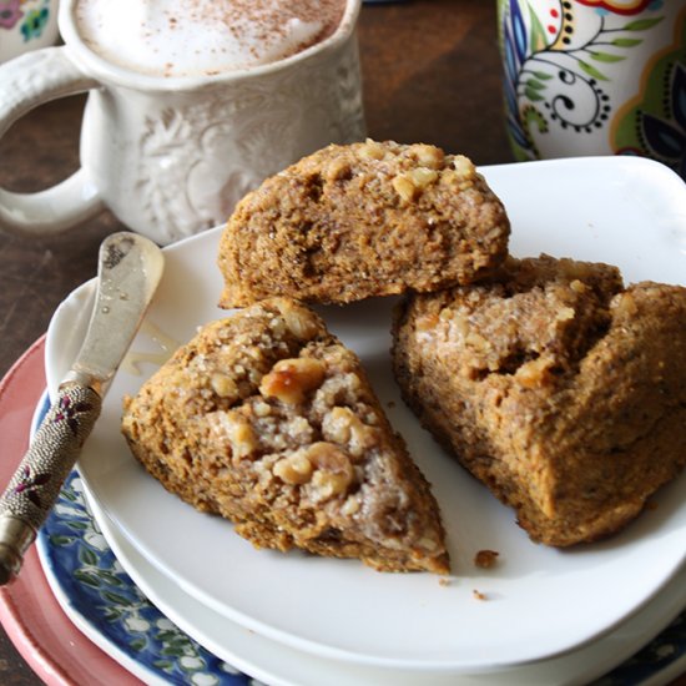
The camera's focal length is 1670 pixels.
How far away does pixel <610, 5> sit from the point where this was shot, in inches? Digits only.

20.0

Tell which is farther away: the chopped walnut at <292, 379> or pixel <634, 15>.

pixel <634, 15>

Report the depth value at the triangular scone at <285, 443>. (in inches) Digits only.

15.8

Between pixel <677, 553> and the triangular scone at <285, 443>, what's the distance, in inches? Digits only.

3.8

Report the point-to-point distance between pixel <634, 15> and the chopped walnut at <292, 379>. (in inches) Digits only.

7.0

